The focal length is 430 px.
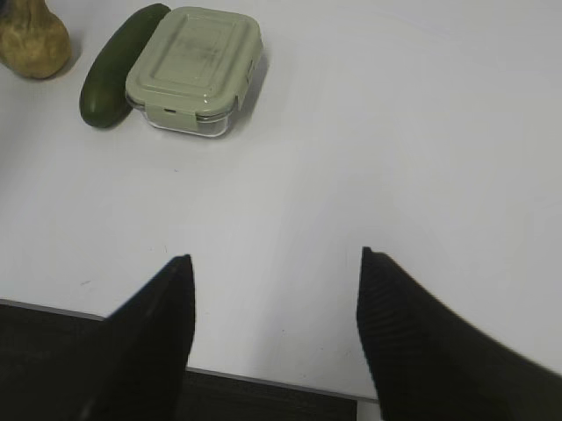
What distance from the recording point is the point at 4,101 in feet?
1.467

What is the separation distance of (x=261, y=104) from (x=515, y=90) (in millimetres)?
277

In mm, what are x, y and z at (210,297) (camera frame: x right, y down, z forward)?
(-57, 82, 341)

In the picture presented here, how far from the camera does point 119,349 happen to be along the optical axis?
0.245 feet

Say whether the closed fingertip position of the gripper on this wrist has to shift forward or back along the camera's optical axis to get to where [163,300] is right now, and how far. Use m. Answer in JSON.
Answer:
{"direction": "back", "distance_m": 0.030}

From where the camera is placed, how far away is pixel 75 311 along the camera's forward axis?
1.090 ft

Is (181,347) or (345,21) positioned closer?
(181,347)

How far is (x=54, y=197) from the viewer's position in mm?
386

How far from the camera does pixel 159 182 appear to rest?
1.310 feet

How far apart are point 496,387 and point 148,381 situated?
5.9cm

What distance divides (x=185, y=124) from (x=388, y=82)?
0.231m

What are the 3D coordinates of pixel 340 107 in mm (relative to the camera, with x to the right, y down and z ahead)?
(61, -93, 458)

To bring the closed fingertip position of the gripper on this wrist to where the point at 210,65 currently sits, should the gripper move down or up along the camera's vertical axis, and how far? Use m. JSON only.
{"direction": "up", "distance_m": 0.146}

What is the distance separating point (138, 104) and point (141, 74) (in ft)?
0.094

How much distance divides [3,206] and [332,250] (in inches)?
11.36

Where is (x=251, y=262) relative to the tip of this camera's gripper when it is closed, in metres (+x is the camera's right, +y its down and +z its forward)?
(-0.025, 0.031, 0.238)

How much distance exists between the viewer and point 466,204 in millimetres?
395

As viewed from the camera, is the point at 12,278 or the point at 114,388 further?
the point at 12,278

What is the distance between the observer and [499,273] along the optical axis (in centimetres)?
35.9

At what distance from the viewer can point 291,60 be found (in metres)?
0.494

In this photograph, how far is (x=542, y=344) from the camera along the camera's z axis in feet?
1.079

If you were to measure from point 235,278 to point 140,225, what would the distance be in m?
0.097

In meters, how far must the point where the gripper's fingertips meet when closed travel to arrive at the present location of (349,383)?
0.224

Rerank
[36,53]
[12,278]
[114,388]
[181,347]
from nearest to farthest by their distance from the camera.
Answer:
[114,388] < [181,347] < [12,278] < [36,53]

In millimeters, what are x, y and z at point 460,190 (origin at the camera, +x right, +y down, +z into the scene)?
(165, -4, 403)

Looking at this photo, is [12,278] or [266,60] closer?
[12,278]

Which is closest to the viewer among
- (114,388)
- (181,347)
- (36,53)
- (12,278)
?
(114,388)
